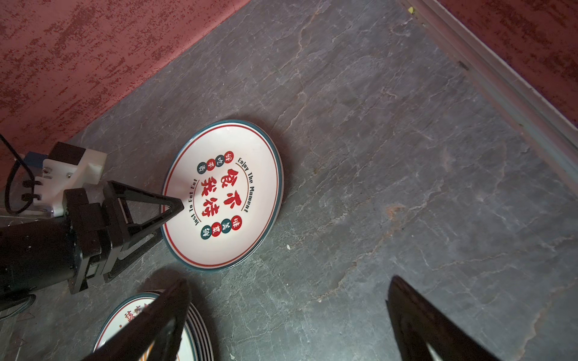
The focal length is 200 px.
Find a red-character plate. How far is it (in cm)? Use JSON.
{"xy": [225, 173], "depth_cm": 30.3}
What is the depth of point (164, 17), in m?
0.403
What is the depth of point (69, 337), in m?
0.345
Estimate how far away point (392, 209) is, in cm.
22.9
